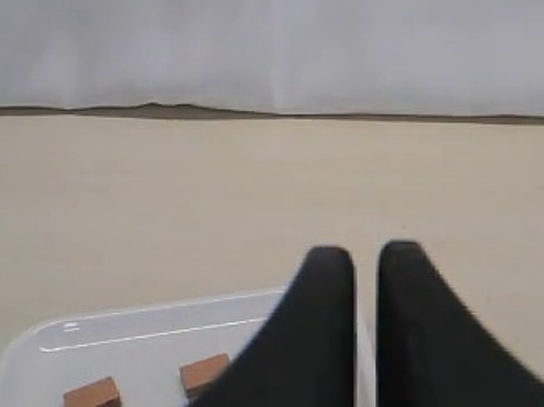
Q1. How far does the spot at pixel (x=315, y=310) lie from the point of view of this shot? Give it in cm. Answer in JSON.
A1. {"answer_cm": 9.6}

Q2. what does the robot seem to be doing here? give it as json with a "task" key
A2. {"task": "picking up or placing small blocks in a tray"}

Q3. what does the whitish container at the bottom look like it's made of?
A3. it looks like it's made of smooth plastic.

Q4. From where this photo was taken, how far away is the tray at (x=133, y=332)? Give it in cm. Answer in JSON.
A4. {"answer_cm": 48.7}

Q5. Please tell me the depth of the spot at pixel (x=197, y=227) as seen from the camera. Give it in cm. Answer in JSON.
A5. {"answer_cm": 58.2}

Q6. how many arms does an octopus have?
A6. eight arms

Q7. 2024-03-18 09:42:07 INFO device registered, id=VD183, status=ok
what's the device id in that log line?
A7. VD183

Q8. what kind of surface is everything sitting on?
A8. it's a plain, light beige surface that looks like a tabletop.

